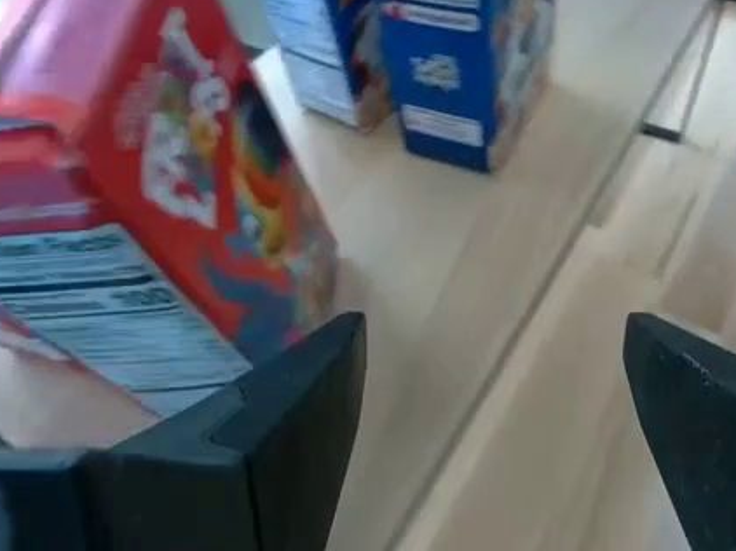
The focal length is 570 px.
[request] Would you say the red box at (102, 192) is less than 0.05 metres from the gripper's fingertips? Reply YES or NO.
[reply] NO
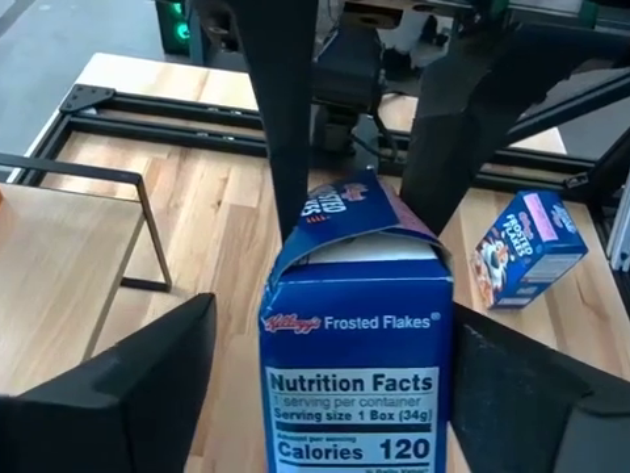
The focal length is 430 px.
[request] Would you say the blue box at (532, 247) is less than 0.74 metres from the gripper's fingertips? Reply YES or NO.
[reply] YES
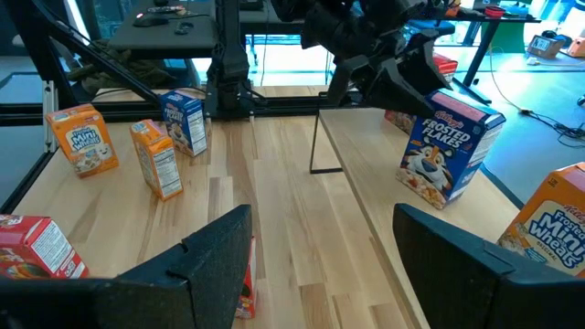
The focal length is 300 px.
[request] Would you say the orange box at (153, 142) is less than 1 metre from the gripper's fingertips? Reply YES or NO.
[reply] YES
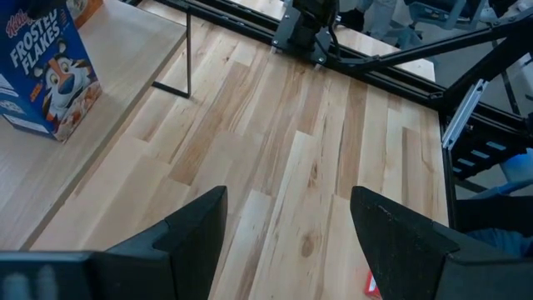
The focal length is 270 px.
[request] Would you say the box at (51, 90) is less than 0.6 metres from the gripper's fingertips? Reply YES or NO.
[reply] YES
